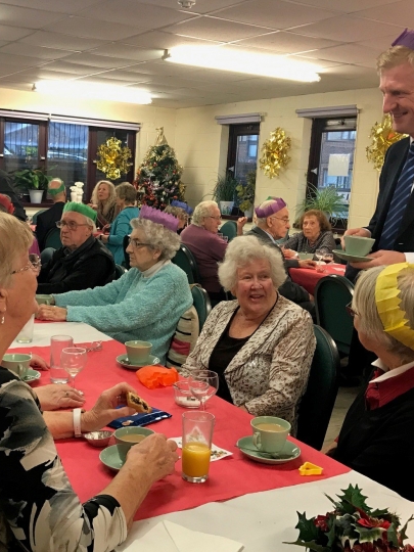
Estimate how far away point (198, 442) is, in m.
1.56
